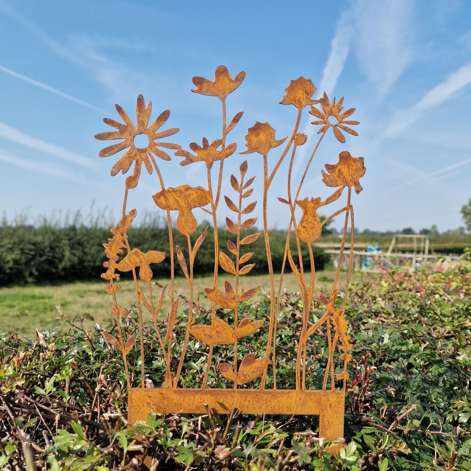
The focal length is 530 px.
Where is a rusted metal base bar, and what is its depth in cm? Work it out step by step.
Location: (242, 403)
Edges: (129, 399), (342, 408)
Apparent span = √((342 - 129)² + (408 - 399)²) = 213 px
Real span ≈ 33.4 cm
Distance from the camera = focal length × real span / apparent span = 530 × 33.4 / 213 = 83.1 cm
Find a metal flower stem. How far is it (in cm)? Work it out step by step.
Location: (215, 226)
Edges: (203, 387), (224, 99)
Apparent span = √((224 - 203)² + (387 - 99)²) = 289 px
Real span ≈ 44.9 cm
Distance from the camera = focal length × real span / apparent span = 530 × 44.9 / 289 = 82.3 cm
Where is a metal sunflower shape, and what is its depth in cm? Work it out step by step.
Location: (129, 140)
Edges: (113, 175), (151, 102)
Apparent span = √((151 - 113)² + (175 - 102)²) = 82 px
Real span ≈ 13.0 cm
Distance from the camera = focal length × real span / apparent span = 530 × 13.0 / 82 = 84.0 cm
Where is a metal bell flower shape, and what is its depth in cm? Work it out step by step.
Location: (183, 205)
Edges: (159, 191), (197, 223)
Apparent span = √((197 - 159)² + (223 - 191)²) = 50 px
Real span ≈ 7.7 cm
Distance from the camera = focal length × real span / apparent span = 530 × 7.7 / 50 = 81.6 cm
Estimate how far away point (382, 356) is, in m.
1.078
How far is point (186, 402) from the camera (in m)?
0.825
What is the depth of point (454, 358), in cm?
102.1
